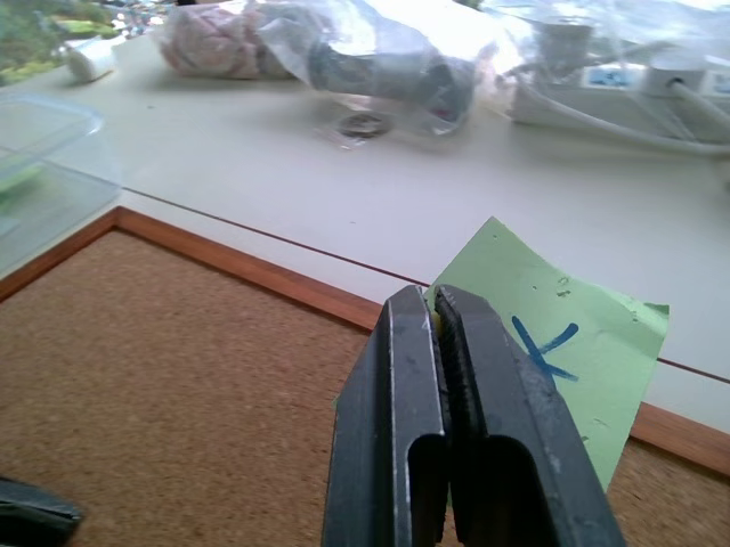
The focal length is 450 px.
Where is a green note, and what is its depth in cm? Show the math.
Position in the image: (605, 361)
Opposite edges: (489, 220), (639, 401)
Size in pixels = √((639 − 489)² + (401 − 220)²) = 235 px
Physical size ≈ 6.1 cm
Distance = focal length × physical size ÷ size in pixels = 450 × 6.1 ÷ 235 = 11.7 cm
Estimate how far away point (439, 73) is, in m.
0.37
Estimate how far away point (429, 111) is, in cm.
38.3
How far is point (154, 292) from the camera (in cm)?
27.0
